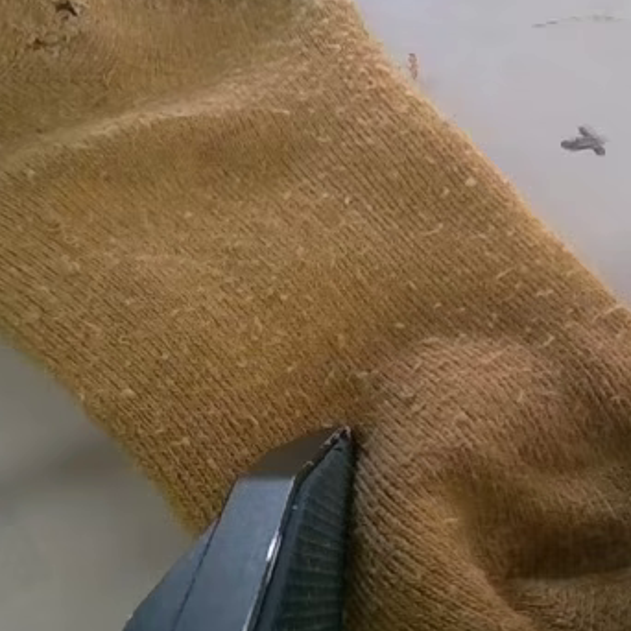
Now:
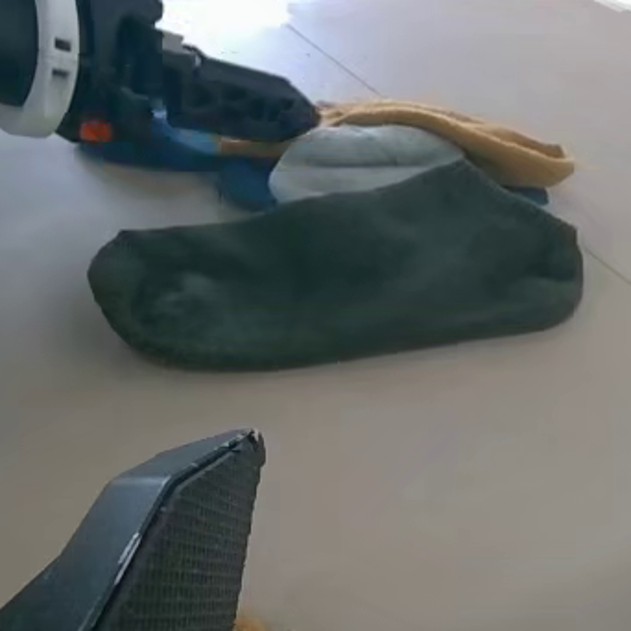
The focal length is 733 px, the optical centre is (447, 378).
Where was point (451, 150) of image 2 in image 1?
out of view
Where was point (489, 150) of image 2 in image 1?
out of view
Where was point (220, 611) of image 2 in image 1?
on the gripper
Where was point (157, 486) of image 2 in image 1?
on the gripper
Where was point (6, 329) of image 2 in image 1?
out of view
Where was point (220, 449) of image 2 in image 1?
on the gripper
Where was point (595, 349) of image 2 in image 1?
out of view
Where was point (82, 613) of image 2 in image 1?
on the gripper
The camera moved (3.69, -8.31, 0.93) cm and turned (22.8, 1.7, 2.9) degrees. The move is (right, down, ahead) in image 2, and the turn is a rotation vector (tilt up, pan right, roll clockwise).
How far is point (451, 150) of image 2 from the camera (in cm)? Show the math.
Same point in image 1: out of view, so can't triangulate
Depth by eye ~ 32.2 cm
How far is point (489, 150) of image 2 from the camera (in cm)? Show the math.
Same point in image 1: out of view, so can't triangulate
Depth by eye ~ 32.7 cm
